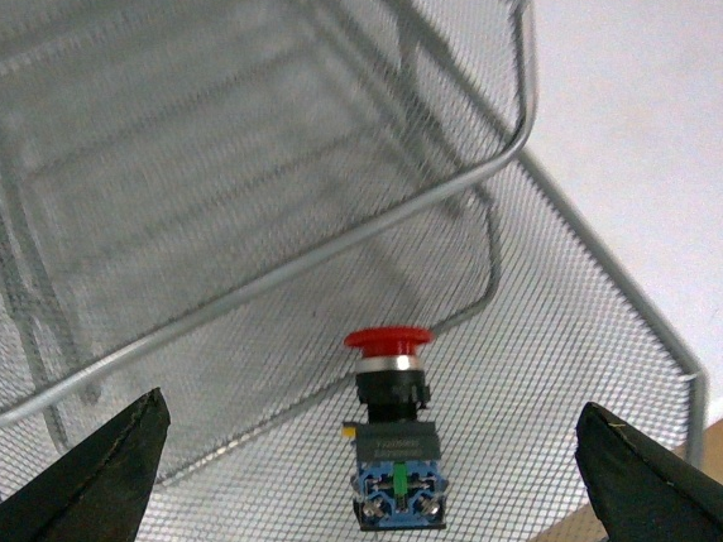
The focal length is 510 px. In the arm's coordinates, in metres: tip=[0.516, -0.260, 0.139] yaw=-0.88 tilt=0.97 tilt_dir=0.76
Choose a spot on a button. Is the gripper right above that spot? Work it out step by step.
Button: at (394, 451)
Where the gripper would land: (362, 461)
Offset right in the image ≈ 0.012 m
Offset up in the image ≈ 0.004 m
Image right, in the arm's axes = (cos(yaw), sin(yaw)) = (cos(-0.88), sin(-0.88)) = (0.637, -0.771)
Image up, in the arm's axes = (-sin(yaw), cos(yaw)) = (0.771, 0.637)
Move = offset right · image right + offset up · image up = 0.012 · (0.637, -0.771) + 0.004 · (0.771, 0.637) = (0.011, -0.007) m
Target = tip + move = (0.516, -0.260) + (0.011, -0.007) = (0.527, -0.267) m
Length of the move = √(0.011² + (-0.007)²) = 0.013 m
Lined up (within 0.02 m)? 0.013 < 0.02, so yes
